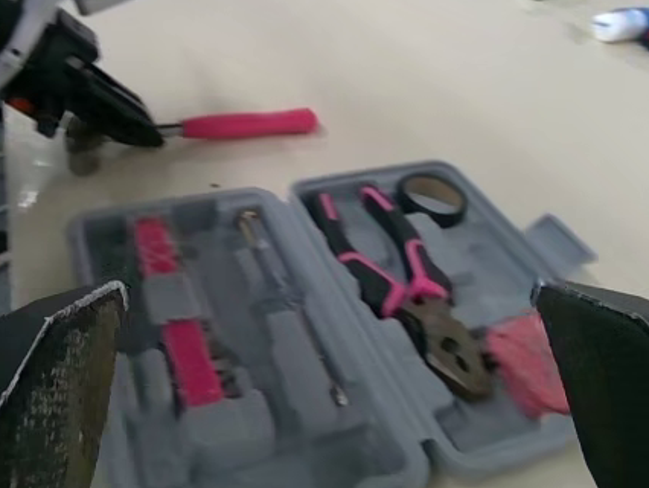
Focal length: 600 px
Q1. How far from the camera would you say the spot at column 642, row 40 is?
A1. 26 in

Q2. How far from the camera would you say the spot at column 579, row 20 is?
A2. 28 in

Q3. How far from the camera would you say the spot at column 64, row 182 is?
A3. 15 in

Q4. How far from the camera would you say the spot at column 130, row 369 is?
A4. 10 in

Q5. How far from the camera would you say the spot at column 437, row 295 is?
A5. 12 in

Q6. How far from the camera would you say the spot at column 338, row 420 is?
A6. 10 in

